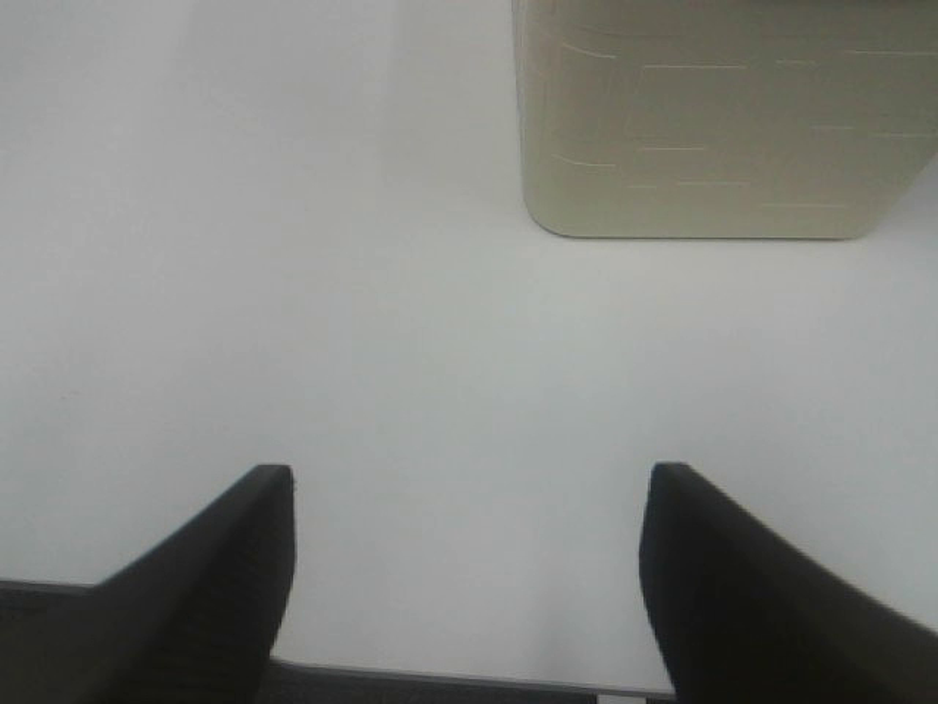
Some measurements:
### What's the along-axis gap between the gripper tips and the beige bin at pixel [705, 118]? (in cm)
24 centimeters

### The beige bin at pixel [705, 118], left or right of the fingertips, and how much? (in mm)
right: 112 millimeters

